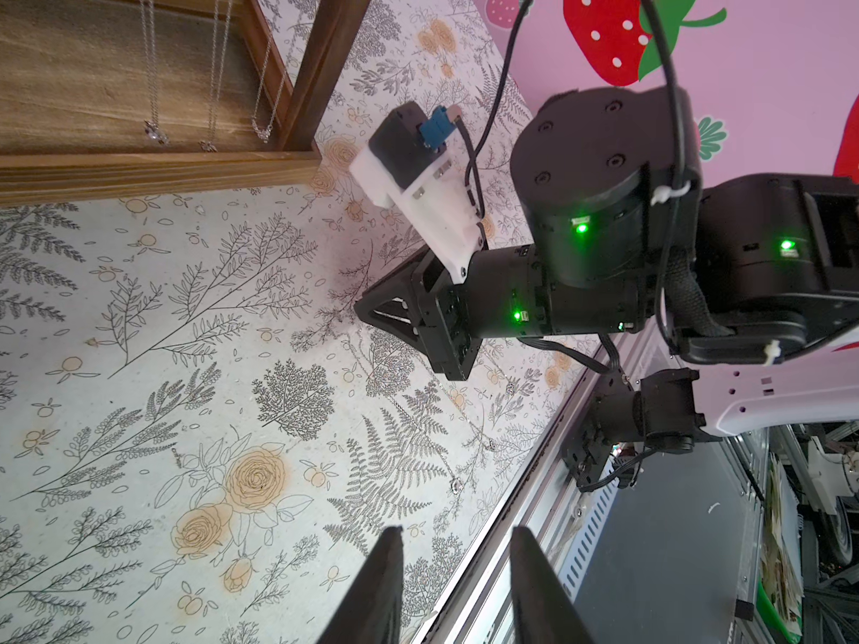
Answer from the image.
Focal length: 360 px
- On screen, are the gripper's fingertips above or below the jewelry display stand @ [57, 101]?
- The gripper's fingertips appear below the jewelry display stand @ [57, 101] in the photo.
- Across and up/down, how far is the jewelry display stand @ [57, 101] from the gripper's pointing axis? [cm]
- Move the gripper 26.9 centimeters left and 11.0 centimeters up.
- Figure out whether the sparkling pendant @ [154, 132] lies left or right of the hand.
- That's left.
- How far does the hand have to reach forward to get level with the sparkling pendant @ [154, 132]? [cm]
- Close to 23.8 centimeters.
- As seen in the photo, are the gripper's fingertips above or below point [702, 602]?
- In the photo, the gripper's fingertips are above point [702, 602].
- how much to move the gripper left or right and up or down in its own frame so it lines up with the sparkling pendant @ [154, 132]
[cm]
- To center the sparkling pendant @ [154, 132] on the tool axis, the gripper moves 22.9 centimeters left and 9.3 centimeters up.
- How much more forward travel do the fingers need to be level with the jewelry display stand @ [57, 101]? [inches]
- 8.5 inches from the fingertips.
